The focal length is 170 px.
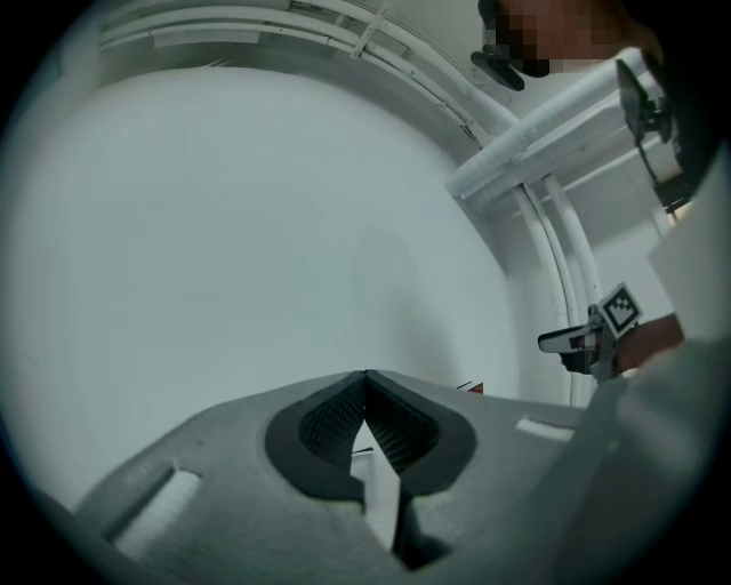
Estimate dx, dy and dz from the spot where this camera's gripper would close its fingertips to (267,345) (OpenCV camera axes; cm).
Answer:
(-19.4, 5.0, 18.7)

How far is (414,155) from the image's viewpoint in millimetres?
720

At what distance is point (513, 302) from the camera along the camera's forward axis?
91.4 centimetres

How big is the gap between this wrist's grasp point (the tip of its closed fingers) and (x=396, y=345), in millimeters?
357

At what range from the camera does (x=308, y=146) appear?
45.3 cm

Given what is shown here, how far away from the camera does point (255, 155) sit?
1.174 ft

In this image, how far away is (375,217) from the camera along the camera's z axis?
1.682 ft

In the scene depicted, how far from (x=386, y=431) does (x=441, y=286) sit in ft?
1.91

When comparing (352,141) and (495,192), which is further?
(495,192)

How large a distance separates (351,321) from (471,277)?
60.8 cm

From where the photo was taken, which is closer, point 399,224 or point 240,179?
point 240,179

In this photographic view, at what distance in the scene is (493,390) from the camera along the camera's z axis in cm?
65.7

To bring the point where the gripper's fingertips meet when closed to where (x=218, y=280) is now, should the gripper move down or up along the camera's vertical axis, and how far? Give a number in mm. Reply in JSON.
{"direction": "up", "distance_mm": 75}

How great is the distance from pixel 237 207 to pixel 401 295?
1.571 ft

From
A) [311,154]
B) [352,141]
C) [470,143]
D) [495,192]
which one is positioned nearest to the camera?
[311,154]

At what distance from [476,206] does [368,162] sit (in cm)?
65.1

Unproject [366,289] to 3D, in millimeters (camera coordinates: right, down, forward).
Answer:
(3, -5, 437)

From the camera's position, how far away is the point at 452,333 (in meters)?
0.58

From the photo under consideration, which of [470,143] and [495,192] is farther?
[470,143]

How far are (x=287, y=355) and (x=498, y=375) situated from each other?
3.155 ft

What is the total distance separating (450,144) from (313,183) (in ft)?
4.36

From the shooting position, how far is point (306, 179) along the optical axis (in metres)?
0.42

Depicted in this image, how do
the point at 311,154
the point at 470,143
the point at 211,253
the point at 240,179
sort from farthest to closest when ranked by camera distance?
the point at 470,143 > the point at 311,154 > the point at 240,179 > the point at 211,253

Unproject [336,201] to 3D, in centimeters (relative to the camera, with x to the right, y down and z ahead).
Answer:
(-8.1, -25.6, 45.5)

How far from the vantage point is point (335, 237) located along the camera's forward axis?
0.43m

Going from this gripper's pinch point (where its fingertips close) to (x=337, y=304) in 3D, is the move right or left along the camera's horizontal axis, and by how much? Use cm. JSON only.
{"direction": "left", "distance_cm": 7.1}

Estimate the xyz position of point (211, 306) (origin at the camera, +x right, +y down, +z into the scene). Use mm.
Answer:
(-285, 29, 259)
